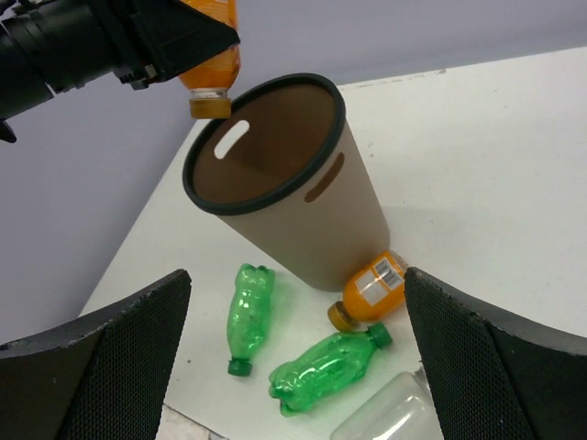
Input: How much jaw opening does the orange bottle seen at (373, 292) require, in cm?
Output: ~5.9 centimeters
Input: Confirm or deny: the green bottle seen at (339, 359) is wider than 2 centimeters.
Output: yes
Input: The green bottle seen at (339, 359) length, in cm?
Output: ~15.4 centimeters
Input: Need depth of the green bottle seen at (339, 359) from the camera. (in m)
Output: ~0.429 meters
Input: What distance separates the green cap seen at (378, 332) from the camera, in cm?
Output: ~42.8 centimeters
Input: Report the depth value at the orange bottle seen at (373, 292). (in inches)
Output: ~17.0 inches
